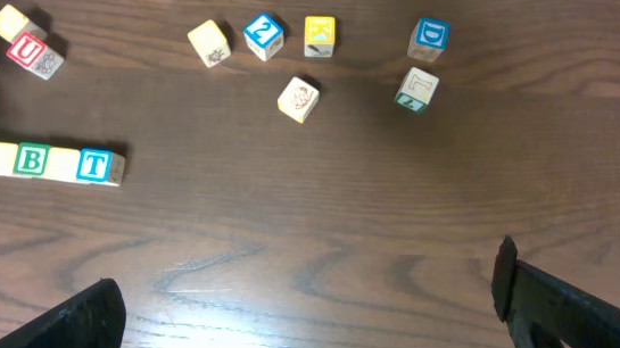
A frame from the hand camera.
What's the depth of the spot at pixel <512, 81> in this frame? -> Around 405 millimeters
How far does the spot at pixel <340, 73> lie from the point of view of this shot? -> Around 398 millimeters
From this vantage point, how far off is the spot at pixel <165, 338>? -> Around 353 millimeters
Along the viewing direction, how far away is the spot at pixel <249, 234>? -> Around 370 millimeters
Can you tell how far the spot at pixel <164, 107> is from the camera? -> Around 385 millimeters
